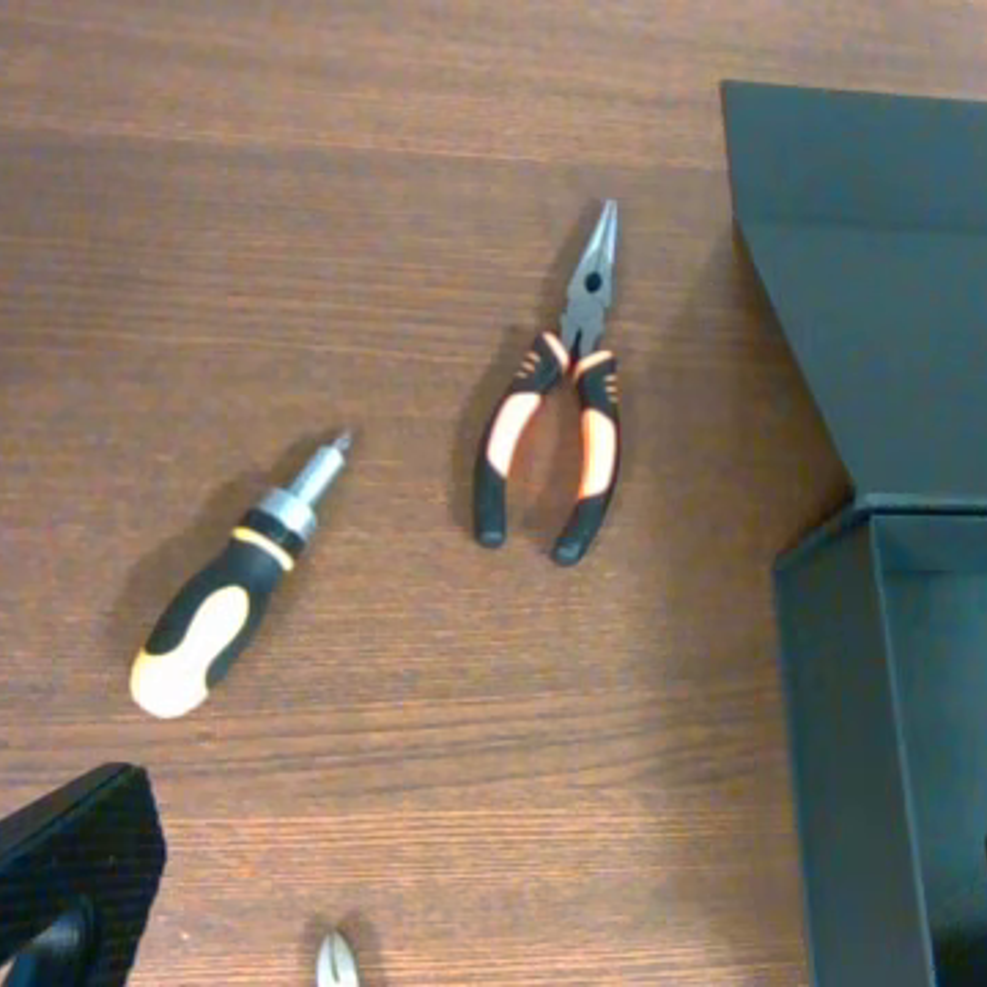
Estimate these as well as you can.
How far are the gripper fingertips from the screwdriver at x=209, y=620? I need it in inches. 9.2
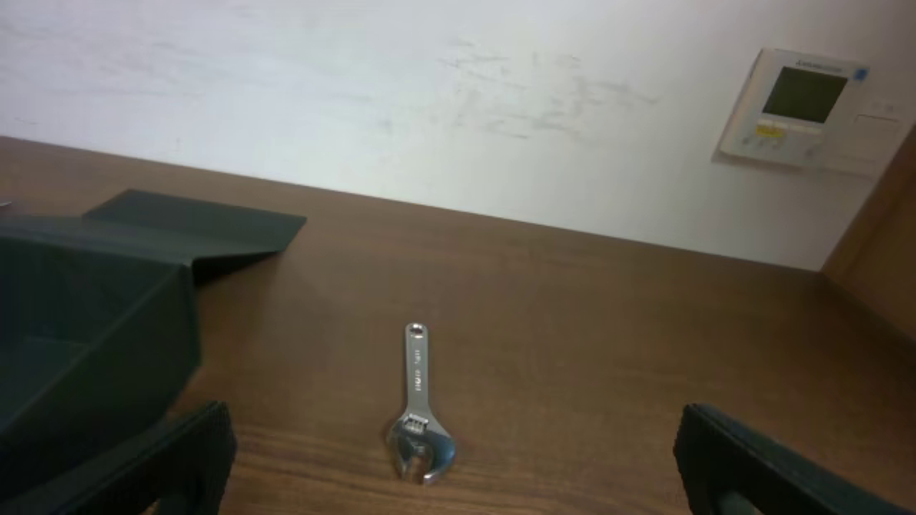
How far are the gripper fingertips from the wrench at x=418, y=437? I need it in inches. 8.2
